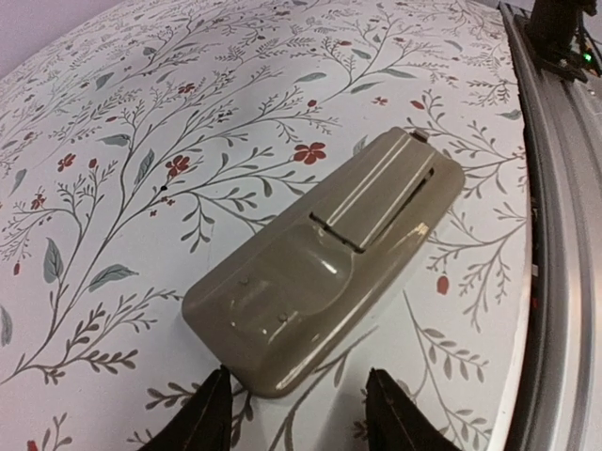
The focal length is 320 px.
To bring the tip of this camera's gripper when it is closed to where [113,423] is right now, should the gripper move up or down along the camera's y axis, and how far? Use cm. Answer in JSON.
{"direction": "down", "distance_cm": 2.5}

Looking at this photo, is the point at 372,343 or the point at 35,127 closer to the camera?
the point at 372,343

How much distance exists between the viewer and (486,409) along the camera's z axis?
0.089 metres

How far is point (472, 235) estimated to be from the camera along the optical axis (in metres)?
0.133

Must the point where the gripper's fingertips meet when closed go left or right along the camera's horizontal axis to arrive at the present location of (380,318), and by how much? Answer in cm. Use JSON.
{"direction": "right", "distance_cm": 3.0}

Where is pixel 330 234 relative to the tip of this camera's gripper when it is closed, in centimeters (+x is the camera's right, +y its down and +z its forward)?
(1.0, -4.7, 1.4)

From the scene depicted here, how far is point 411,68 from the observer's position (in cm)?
22.6

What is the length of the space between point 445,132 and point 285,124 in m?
0.097

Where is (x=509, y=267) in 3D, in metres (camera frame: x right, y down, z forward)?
(0.095, 0.021, 0.123)

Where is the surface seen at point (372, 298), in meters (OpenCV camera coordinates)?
(0.024, 0.025, 0.099)

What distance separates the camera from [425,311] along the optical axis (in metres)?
0.115

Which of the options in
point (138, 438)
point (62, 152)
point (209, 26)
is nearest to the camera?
point (138, 438)

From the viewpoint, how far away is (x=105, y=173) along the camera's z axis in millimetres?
170

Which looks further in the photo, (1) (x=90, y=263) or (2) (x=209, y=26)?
(2) (x=209, y=26)

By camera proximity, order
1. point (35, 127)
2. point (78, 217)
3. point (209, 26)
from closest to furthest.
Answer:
point (78, 217)
point (35, 127)
point (209, 26)

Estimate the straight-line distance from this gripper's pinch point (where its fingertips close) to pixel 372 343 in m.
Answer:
0.032

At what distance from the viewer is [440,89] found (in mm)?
207

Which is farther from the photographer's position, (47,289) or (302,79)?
(302,79)

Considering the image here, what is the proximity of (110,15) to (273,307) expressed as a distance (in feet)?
2.045

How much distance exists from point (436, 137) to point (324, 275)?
12.5cm

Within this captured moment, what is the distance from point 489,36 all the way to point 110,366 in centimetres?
44.4

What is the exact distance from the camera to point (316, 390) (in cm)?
10.0

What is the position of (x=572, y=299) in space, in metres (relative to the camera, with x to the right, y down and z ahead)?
(0.127, 0.036, 0.109)

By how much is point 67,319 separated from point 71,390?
3.3 centimetres

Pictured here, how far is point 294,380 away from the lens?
8.6 centimetres

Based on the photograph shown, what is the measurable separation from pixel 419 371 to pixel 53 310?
162mm

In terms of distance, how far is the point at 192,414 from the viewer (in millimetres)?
66
